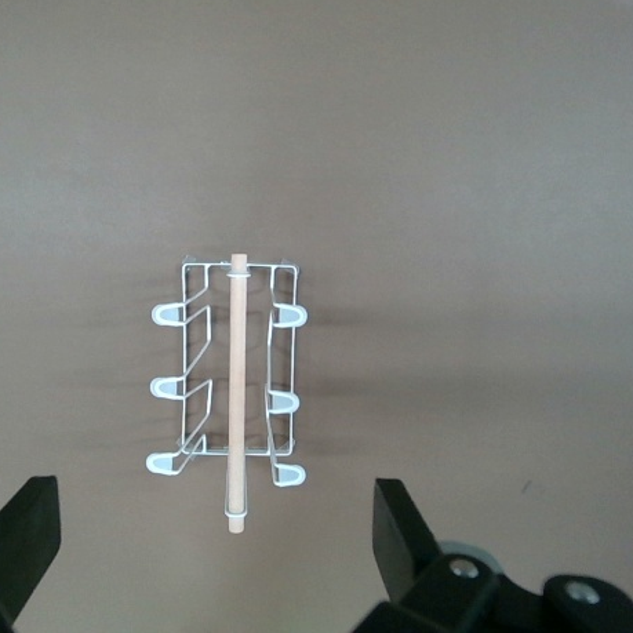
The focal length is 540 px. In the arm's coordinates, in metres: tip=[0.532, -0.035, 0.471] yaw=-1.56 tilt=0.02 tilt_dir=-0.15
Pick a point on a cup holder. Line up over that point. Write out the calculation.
Cup holder: at (233, 384)
Spot straight below the gripper: (237, 357)
Error right in the image: about -0.004 m
Error up in the image: about -0.023 m
Image right, in the arm's axes = (cos(yaw), sin(yaw)) = (cos(-1.56), sin(-1.56)) = (0.011, -1.000)
Image up, in the arm's axes = (-sin(yaw), cos(yaw)) = (1.000, 0.011)
Move = error right * image right + error up * image up = -0.004 * (0.011, -1.000) + (-0.023) * (1.000, 0.011) = (-0.023, 0.004) m
New position = tip + move = (0.532, -0.035) + (-0.023, 0.004) = (0.509, -0.031) m
Length of the move = sqrt((-0.023)^2 + 0.004^2) = 0.023 m
Already lined up (within 0.02 m)? 0.023 >= 0.02, so no
